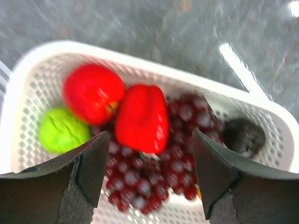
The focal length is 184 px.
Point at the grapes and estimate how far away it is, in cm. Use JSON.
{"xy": [140, 177], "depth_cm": 25.6}
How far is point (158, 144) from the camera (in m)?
0.228
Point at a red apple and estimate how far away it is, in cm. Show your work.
Location: (91, 93)
Edge pixels: (72, 113), (114, 72)
Apparent size = sqrt((114 - 72)^2 + (113 - 72)^2) = 59 px
True size: about 7.3 cm
Depth = focal length * true size / apparent size = 184 * 7.3 / 59 = 22.8 cm
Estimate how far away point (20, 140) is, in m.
0.230
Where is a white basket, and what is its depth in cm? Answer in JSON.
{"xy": [32, 75], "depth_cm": 20.7}
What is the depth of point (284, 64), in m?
0.278
